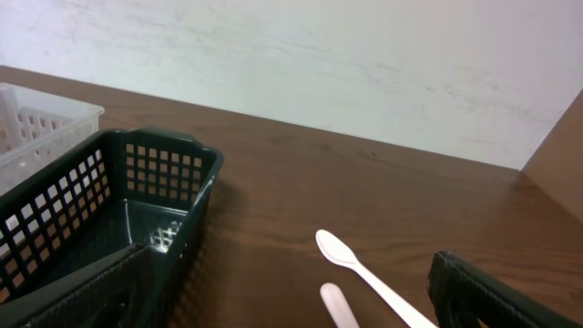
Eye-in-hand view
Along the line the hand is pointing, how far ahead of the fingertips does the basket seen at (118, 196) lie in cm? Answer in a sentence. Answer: The remaining forward travel before the fingers are even with the basket seen at (118, 196) is 20.5 cm.
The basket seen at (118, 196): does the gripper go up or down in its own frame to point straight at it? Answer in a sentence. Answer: In the gripper's frame, pointing straight at the basket seen at (118, 196) requires the gripper to move down.
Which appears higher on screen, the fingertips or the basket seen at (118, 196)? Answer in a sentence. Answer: In the photo, the basket seen at (118, 196) appears higher than the fingertips.
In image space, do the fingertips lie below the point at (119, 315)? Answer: No.
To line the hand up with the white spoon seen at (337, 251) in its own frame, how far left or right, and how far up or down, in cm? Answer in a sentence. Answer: To line the gripper up with the white spoon seen at (337, 251) in its own frame, it should move 5.3 cm to the right and 15.6 cm down.
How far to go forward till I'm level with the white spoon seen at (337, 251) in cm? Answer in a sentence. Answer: In the gripper's forward direction, the gap from the tips to the white spoon seen at (337, 251) measures 18.6 cm.
